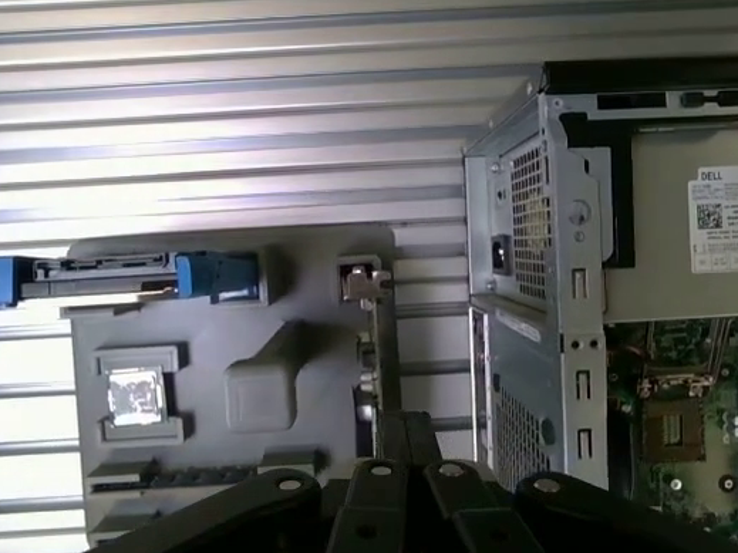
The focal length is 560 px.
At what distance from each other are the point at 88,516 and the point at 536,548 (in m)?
0.38

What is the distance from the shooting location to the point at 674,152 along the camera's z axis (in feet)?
0.73

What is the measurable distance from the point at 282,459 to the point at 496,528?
0.985 ft

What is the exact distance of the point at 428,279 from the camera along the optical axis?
37.9cm

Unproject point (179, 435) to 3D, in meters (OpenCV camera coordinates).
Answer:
(-0.123, 0.103, 0.366)

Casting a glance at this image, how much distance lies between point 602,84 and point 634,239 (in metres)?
0.06

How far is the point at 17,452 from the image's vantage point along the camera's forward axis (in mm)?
382

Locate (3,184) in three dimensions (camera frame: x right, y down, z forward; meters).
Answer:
(-0.247, -0.062, 0.372)

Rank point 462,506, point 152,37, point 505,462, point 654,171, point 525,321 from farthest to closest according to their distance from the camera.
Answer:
point 152,37 → point 505,462 → point 525,321 → point 654,171 → point 462,506

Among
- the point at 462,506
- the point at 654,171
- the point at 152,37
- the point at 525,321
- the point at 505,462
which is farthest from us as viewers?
the point at 152,37

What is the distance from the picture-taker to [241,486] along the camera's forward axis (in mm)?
107

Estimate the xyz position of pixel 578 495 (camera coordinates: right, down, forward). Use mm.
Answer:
(39, 41, 106)

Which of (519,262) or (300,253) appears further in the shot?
(300,253)

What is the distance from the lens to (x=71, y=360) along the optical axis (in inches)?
14.81

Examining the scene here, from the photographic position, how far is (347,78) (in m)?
0.37

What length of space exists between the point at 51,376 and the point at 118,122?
0.580ft

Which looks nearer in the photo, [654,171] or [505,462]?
[654,171]

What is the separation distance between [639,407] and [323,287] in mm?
221

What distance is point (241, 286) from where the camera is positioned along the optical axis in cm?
30.2

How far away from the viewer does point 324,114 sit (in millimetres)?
372

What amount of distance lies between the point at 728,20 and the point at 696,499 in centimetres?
32.2

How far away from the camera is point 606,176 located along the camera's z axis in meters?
0.21

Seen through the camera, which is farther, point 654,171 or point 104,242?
point 104,242
